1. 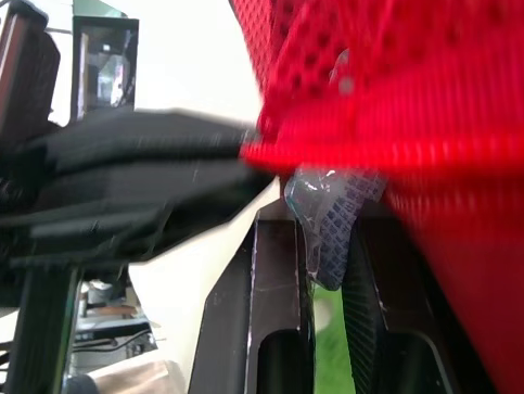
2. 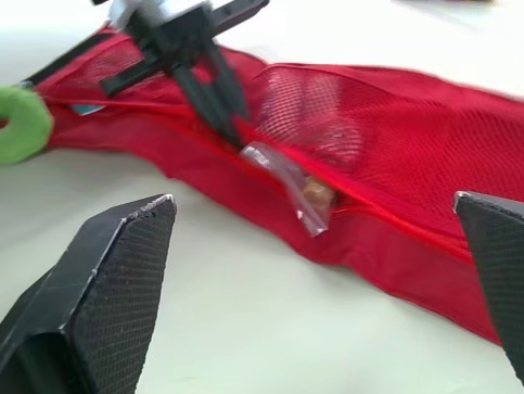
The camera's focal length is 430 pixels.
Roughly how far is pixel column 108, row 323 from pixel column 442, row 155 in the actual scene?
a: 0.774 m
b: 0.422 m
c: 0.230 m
c
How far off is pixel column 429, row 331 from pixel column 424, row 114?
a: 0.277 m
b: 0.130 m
b
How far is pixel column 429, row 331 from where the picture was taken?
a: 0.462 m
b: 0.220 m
b
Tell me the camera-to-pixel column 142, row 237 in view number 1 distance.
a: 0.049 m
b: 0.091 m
b
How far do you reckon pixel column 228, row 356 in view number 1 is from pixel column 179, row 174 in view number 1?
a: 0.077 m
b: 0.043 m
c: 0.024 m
b
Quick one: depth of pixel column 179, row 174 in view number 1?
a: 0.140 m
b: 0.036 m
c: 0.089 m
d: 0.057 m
c
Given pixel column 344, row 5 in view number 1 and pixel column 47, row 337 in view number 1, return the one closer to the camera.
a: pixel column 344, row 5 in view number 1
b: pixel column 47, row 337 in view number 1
a
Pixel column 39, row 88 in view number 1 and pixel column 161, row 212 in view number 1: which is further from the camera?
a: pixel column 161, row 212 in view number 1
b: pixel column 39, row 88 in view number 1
b
